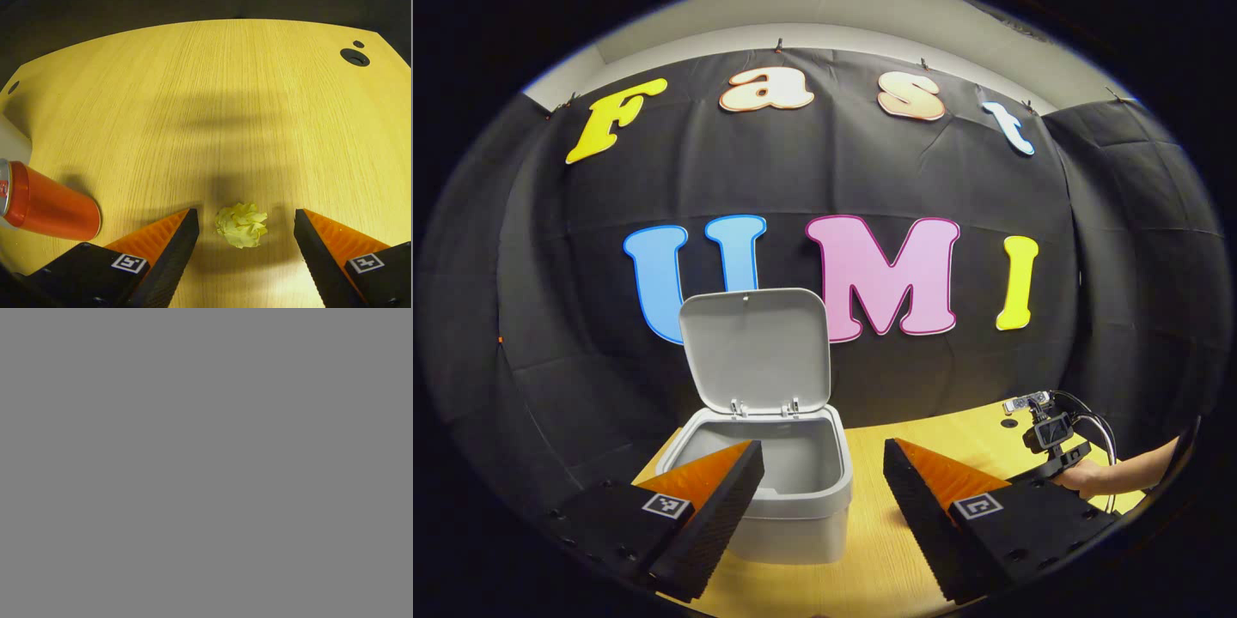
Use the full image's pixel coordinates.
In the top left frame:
For this image, determine the depth of the pale wooden desktop seen at x=242, y=104. Answer in mm. Tell me briefly.
From the lens, the pale wooden desktop seen at x=242, y=104 is about 233mm away.
Compare the depth of pixel x=355, y=257 and pixel x=80, y=211. Which is farther? Tell me briefly.
In this photo, of pixel x=355, y=257 and pixel x=80, y=211, the more distant one is pixel x=80, y=211.
Need depth of pixel x=400, y=173 from the camera. Answer in mm. Tell me briefly.
Seen from the camera, pixel x=400, y=173 lies at a depth of 155mm.
Camera-wise, pixel x=85, y=51 or pixel x=334, y=199, which is closer? Tell me briefly.
Of pixel x=85, y=51 and pixel x=334, y=199, nearest the camera position is pixel x=334, y=199.
Work out which of pixel x=116, y=245 and pixel x=236, y=102 is closer to the camera. Tell me briefly.
Looking at pixel x=116, y=245 and pixel x=236, y=102, the camera sits closer to pixel x=116, y=245.
